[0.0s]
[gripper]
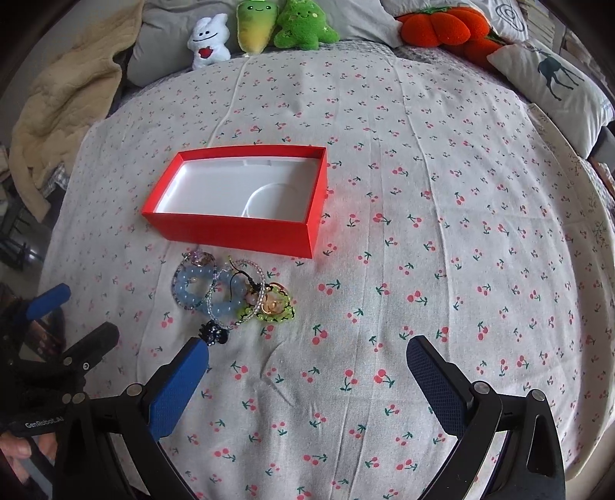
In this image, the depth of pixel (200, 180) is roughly 8.9in.
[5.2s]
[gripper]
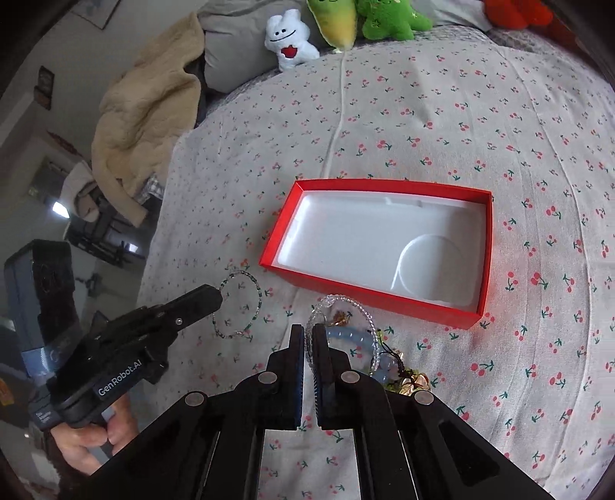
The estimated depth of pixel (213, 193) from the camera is 15.7in.
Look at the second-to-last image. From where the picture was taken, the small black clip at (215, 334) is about 7.5in away.
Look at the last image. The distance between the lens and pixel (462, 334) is 6.0in.
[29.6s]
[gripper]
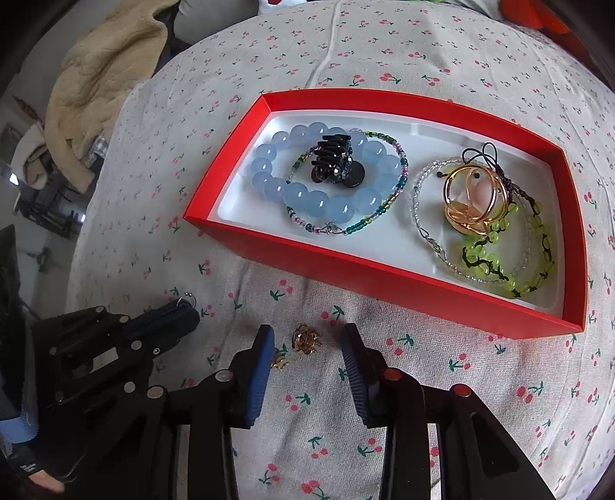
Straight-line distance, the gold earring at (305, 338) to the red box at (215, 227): 2.9in.
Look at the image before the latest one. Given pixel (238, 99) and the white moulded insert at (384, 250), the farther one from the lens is pixel (238, 99).
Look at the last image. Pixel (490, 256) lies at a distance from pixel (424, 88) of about 6.0in.
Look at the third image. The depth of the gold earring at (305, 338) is 4.9in.
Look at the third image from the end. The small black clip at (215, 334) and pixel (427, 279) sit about 7.7in from each other.
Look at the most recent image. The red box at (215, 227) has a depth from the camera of 3.6in.
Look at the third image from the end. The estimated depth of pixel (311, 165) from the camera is 8.3in.
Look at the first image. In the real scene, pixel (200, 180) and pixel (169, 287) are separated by 4.7in, point to point.
